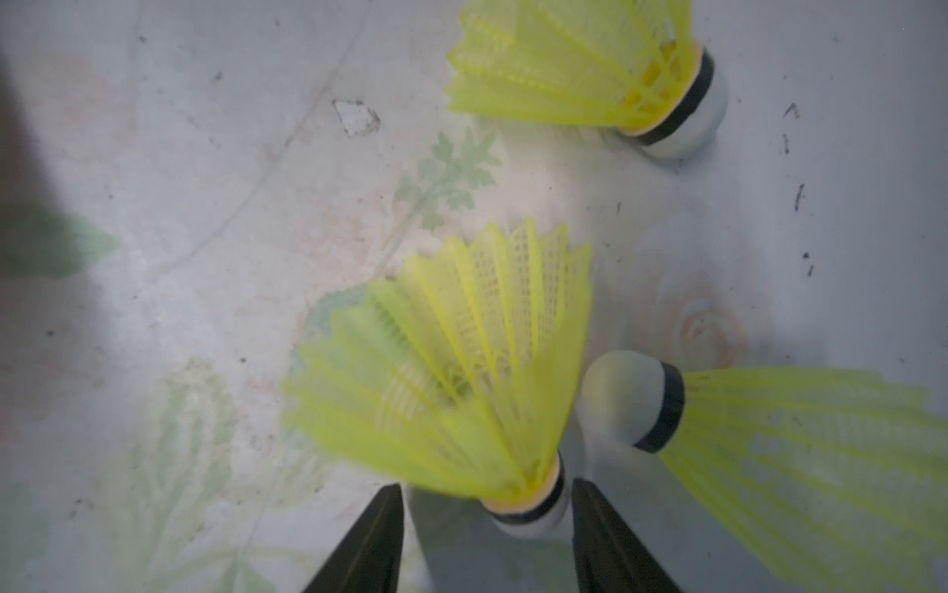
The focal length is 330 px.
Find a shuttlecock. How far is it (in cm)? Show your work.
Pixel: (620, 68)
Edge pixels: (454, 78), (724, 78)
Size in pixels = 724 − 454 = 270 px
True size ≈ 7.7 cm
Depth = focal length × true size ÷ size in pixels = 330 × 7.7 ÷ 270 = 9.4 cm
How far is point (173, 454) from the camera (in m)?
0.09
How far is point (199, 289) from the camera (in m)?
0.09
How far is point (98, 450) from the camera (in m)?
0.09
